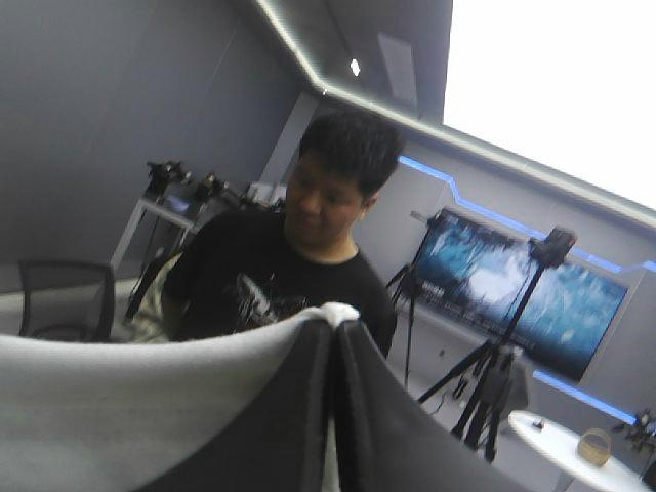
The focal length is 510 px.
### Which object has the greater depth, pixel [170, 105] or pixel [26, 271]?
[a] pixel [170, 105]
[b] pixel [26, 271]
[a] pixel [170, 105]

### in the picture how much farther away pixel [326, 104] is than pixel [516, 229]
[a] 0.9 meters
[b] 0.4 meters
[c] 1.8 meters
[a] 0.9 meters

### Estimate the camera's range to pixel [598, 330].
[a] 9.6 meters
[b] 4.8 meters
[b] 4.8 meters

